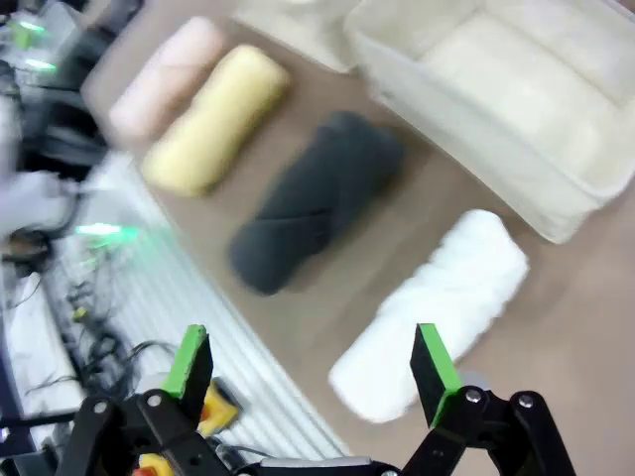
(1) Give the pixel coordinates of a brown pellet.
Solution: Not in the image.
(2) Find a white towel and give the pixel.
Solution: x=437, y=306
